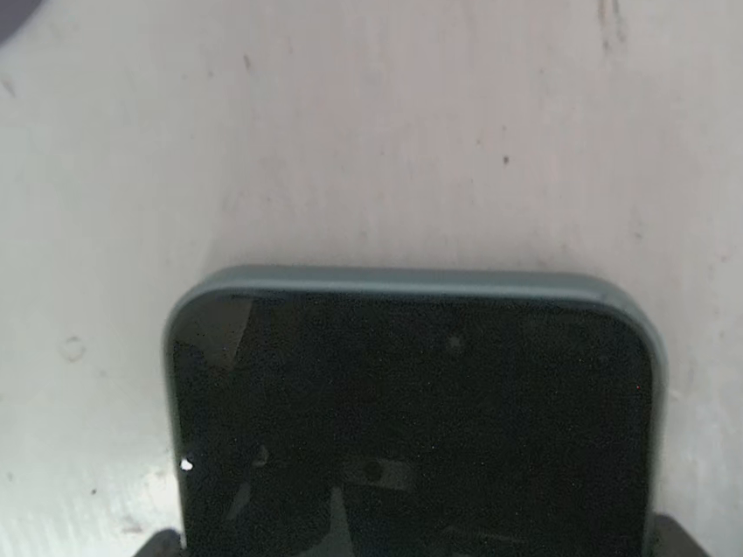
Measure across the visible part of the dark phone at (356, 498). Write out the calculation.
Real span ≈ 7.0 cm
Opposite edges: (180, 498), (650, 498)
Span in pixels = 650 − 180 = 470 px
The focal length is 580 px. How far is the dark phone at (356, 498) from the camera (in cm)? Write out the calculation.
Depth = focal length × real span / span in pixels = 580 × 7.0 / 470 = 8.6 cm
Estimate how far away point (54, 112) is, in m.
0.088
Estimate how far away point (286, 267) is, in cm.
8.8
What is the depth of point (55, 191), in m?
0.091
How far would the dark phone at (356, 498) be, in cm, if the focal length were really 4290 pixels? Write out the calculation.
Depth = focal length × real span / span in pixels = 4290 × 7.0 / 470 = 63.9 cm
